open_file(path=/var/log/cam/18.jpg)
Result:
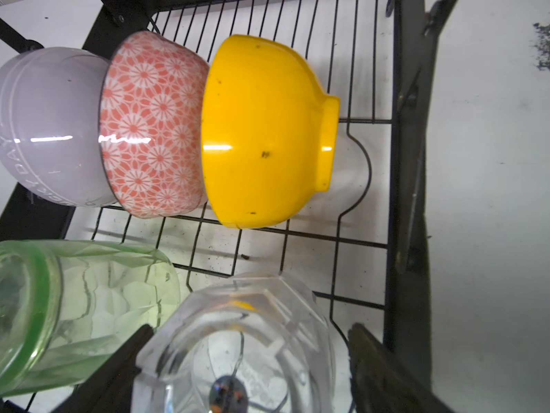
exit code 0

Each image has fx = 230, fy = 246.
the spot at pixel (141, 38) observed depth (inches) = 4.7
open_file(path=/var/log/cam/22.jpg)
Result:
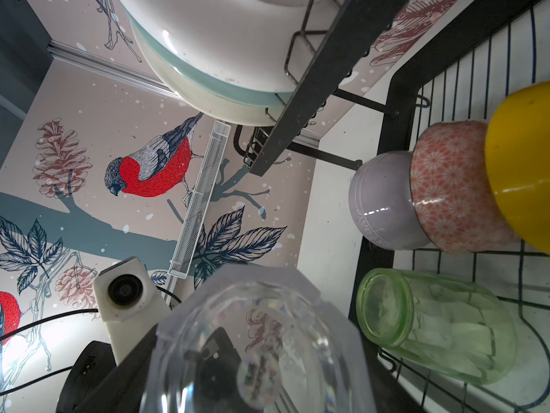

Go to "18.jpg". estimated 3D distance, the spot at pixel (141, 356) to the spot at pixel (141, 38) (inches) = 5.7
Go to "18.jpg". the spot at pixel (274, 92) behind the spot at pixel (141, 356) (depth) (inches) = 1.1
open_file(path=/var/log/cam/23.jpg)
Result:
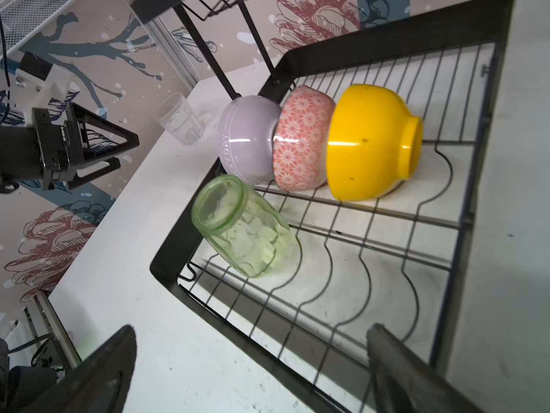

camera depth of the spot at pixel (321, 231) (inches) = 11.1
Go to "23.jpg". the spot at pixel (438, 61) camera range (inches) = 13.2
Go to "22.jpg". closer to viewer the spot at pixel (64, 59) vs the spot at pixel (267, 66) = spot at pixel (267, 66)
